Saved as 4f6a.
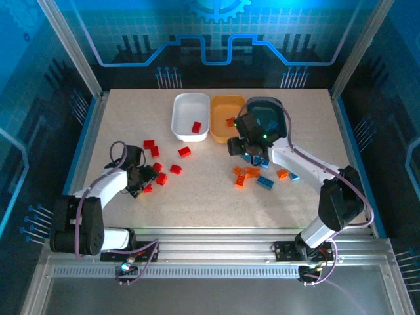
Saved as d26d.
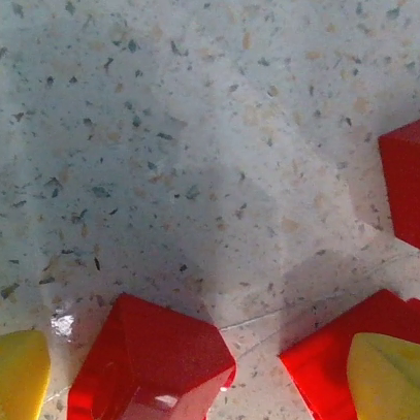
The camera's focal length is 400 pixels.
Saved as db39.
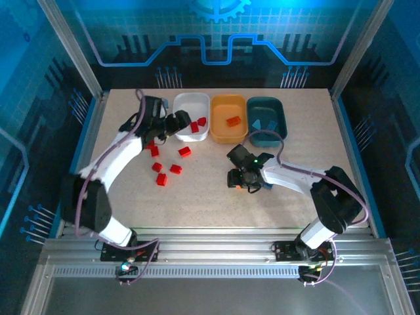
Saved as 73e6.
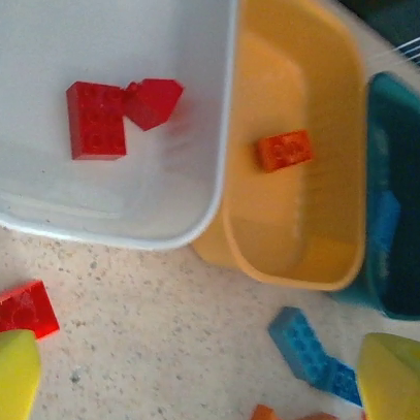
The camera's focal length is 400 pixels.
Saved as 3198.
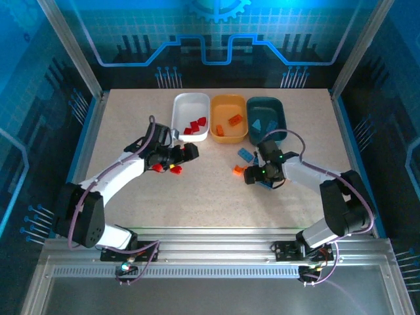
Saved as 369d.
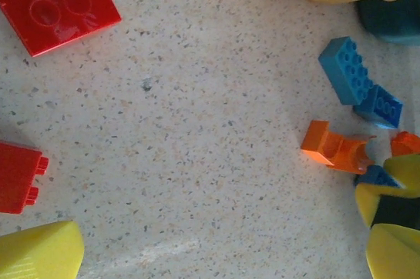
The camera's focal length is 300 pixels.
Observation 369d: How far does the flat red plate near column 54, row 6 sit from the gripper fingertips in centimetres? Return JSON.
{"answer_cm": 12.9}
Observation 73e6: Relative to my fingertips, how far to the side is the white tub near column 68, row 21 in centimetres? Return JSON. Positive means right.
{"right_cm": -9.1}
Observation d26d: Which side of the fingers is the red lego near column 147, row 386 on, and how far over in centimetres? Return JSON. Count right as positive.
{"right_cm": -0.9}
